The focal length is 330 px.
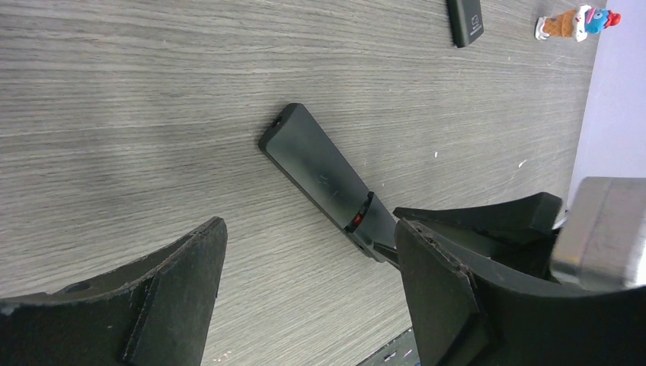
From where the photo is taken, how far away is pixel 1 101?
0.126m

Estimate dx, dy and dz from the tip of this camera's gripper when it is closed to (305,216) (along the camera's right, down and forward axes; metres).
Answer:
(-0.009, 0.005, 0.086)

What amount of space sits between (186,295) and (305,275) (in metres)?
0.153

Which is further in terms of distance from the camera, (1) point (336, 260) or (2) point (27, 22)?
(1) point (336, 260)

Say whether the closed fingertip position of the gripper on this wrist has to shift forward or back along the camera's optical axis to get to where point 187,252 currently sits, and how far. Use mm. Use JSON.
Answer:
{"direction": "back", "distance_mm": 49}

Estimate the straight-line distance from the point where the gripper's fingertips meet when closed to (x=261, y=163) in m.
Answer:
0.072

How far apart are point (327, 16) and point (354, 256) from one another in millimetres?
184

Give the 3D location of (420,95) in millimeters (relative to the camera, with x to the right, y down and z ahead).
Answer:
(88, -79, 293)

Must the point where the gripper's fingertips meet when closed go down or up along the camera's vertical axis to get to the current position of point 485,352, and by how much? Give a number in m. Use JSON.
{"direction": "down", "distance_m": 0.020}

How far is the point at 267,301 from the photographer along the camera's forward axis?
22.8 cm

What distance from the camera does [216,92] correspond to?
17.8 cm

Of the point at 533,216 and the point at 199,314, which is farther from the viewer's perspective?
the point at 533,216

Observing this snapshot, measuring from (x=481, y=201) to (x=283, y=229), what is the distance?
0.972 ft

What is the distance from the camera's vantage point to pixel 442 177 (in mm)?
343

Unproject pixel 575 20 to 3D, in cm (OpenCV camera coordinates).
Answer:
(29.7, -19.1, 38.2)

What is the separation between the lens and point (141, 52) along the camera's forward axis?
152 millimetres

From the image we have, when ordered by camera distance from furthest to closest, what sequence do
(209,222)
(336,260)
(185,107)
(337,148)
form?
1. (336,260)
2. (337,148)
3. (185,107)
4. (209,222)

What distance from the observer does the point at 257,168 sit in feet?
0.667

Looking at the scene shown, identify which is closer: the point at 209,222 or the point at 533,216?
the point at 209,222

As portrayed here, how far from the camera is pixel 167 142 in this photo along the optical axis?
16.7 centimetres

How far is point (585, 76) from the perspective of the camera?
0.595 m

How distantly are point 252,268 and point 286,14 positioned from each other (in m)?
0.159

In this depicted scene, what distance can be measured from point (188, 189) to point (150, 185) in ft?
0.063

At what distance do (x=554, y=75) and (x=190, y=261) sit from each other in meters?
0.587

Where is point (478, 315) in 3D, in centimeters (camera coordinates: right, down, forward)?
(3.7, 3.1, 7.6)

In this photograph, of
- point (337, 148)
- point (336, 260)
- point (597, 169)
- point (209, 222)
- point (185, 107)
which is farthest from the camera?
point (597, 169)

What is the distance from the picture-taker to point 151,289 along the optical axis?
78 millimetres
